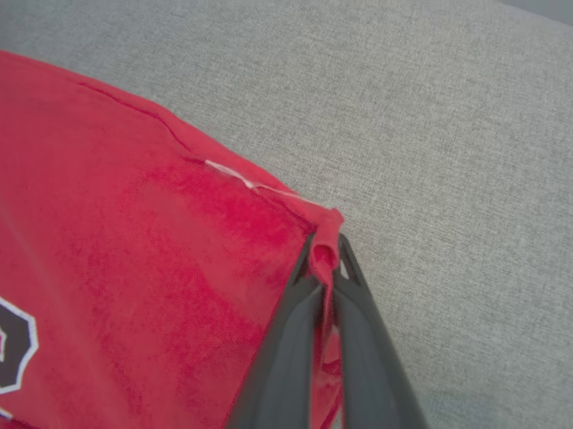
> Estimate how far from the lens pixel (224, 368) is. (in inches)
About 5.4 in
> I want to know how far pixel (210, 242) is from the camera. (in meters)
About 0.152 m
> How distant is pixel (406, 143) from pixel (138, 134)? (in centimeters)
About 14.9 cm
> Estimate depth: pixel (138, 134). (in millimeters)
About 169 mm
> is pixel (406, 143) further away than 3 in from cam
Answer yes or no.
Yes
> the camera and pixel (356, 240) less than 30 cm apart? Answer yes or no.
Yes
